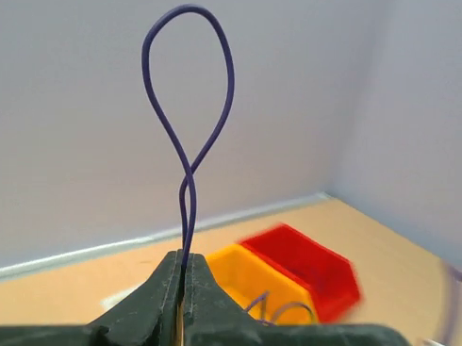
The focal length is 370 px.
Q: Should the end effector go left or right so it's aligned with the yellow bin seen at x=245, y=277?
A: right
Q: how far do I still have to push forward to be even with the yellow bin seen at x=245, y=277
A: 215 mm
